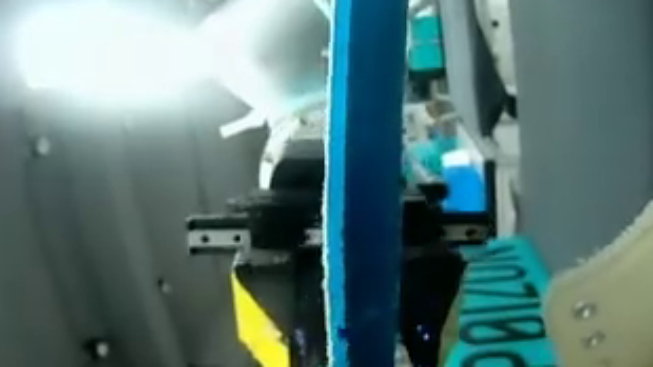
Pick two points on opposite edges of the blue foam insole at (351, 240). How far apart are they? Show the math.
True size ≈ 1.2 cm
Edge pixels: (324, 240), (400, 242)
Apparent size = sqrt((400 - 324)^2 + (242 - 240)^2) = 76 px
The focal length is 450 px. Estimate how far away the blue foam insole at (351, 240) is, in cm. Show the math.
Depth = focal length * true size / apparent size = 450 * 1.2 / 76 = 7.1 cm
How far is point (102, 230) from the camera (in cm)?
274.1
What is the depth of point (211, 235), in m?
0.187
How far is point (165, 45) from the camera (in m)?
2.276
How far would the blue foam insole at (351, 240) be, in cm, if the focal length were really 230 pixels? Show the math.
Depth = focal length * true size / apparent size = 230 * 1.2 / 76 = 3.6 cm
